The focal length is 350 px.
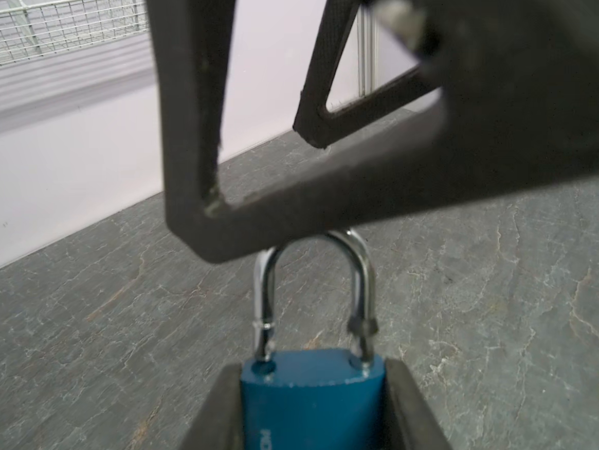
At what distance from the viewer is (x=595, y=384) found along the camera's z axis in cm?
31.0

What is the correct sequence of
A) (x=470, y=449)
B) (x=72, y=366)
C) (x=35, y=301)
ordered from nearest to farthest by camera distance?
(x=470, y=449), (x=72, y=366), (x=35, y=301)

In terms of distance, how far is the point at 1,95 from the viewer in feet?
1.559

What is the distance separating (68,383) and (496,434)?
0.407 meters

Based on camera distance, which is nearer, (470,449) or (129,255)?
(470,449)

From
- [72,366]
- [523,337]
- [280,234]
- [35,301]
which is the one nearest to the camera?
[280,234]

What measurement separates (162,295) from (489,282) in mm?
393

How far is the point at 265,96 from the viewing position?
72.7 cm

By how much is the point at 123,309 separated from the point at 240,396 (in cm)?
41.0

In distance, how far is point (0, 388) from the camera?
1.264 feet

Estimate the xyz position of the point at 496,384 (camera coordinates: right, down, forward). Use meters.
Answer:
(0.177, 0.132, 0.321)

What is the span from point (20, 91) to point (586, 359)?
29.18 inches

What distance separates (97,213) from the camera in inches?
23.51

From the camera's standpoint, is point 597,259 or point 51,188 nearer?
point 597,259

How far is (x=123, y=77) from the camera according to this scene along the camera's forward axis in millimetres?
557

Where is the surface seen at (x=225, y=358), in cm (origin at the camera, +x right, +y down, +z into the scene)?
(-7.5, 12.6, 37.5)

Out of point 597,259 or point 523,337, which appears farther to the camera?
point 597,259

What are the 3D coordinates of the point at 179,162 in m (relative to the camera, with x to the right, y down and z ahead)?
(-0.021, -0.011, 0.061)

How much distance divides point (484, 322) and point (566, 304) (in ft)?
0.299

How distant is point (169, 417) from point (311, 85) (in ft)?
1.060

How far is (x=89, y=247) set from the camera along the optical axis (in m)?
0.537

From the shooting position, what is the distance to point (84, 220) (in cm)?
58.9

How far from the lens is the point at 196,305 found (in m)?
0.430
